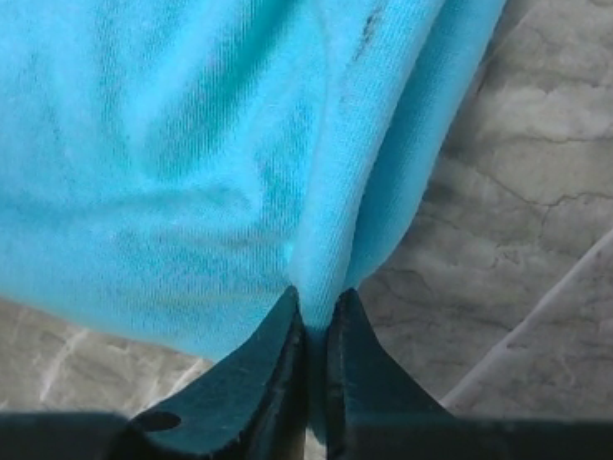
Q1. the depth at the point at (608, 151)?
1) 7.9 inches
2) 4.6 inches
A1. 2

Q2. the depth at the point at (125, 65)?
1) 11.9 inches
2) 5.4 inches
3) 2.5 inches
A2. 2

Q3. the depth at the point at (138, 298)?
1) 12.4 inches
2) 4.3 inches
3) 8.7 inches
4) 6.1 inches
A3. 4

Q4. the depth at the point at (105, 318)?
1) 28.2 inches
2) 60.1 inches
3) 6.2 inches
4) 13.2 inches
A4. 3

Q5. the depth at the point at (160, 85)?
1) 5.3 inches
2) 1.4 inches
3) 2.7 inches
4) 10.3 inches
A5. 1

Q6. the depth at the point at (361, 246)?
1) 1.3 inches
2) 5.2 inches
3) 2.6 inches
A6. 2

